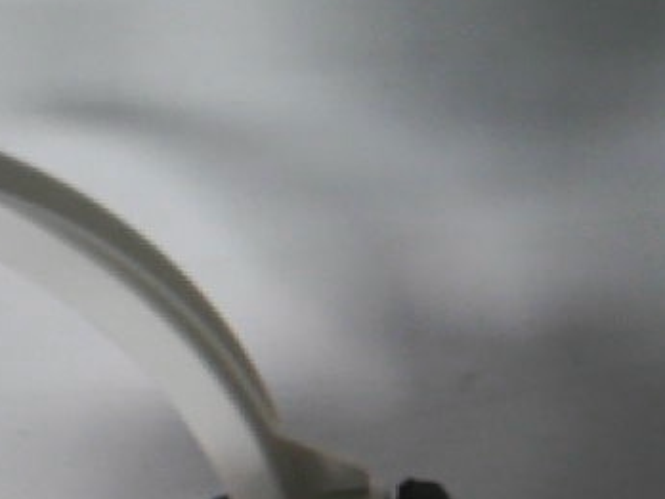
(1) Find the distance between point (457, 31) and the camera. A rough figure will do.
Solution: 160 mm
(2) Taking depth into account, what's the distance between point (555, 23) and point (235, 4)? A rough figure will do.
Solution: 53 mm
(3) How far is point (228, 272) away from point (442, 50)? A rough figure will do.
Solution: 53 mm
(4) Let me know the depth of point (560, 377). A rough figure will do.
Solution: 169 mm
